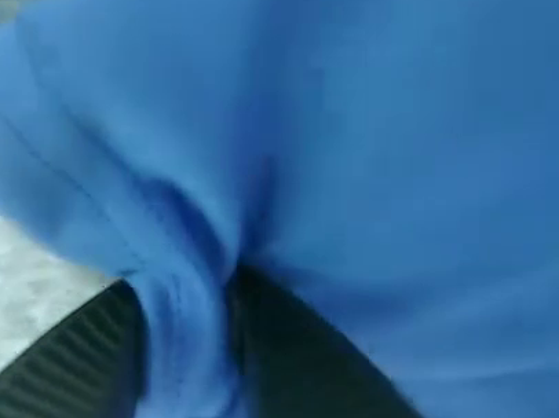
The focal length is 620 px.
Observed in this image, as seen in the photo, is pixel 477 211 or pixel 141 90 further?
pixel 477 211

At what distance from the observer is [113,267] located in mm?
101

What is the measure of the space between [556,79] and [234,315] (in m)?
0.064

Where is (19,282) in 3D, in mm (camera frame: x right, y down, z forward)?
(-44, 13, 103)

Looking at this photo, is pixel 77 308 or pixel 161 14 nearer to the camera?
pixel 161 14

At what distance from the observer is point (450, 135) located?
0.097 metres

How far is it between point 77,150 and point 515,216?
2.79 inches

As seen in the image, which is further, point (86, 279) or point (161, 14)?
point (86, 279)

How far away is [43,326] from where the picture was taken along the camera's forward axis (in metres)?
0.109

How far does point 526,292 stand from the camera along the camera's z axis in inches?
4.53

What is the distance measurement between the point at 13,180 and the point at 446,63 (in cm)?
6.5

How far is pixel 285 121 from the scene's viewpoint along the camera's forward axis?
0.093 m

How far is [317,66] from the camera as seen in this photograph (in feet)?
0.291

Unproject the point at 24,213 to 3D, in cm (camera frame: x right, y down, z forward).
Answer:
(-3.9, 0.1, 9.3)

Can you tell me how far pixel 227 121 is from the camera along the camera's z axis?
3.54 inches

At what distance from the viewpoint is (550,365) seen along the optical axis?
4.94 inches

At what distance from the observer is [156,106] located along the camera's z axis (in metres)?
0.086

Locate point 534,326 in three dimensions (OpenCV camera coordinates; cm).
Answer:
(4.5, 2.1, 11.9)

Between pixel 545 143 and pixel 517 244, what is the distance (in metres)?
0.018

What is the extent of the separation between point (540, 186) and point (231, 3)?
0.058 meters

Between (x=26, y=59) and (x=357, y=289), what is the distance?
6.7cm
